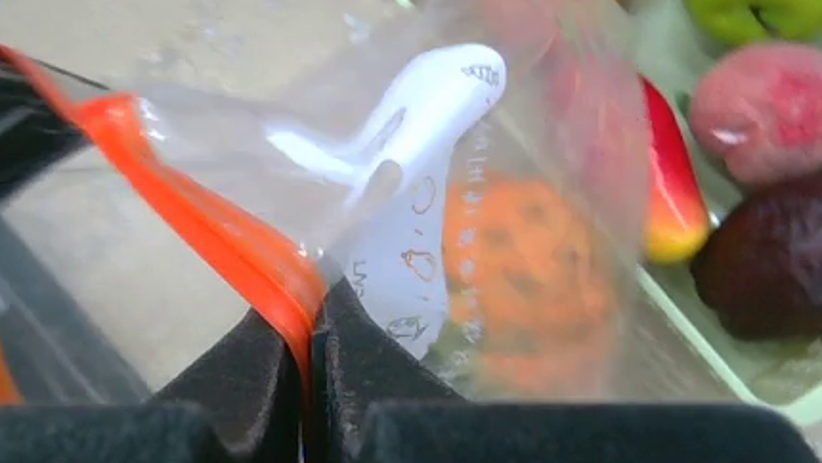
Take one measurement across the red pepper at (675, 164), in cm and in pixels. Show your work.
Actual size ≈ 7.4 cm
Edge pixels: (674, 112), (679, 261)
Size in the image = √((679 - 674)² + (261 - 112)²) = 149 px
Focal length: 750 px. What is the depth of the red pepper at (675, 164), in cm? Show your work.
Depth = focal length · actual size / size in the image = 750 · 7.4 / 149 = 37.2 cm
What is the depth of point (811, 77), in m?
0.341
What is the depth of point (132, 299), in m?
0.494
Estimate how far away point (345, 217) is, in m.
0.139
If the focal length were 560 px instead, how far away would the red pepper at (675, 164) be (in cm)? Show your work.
Depth = focal length · actual size / size in the image = 560 · 7.4 / 149 = 27.8 cm
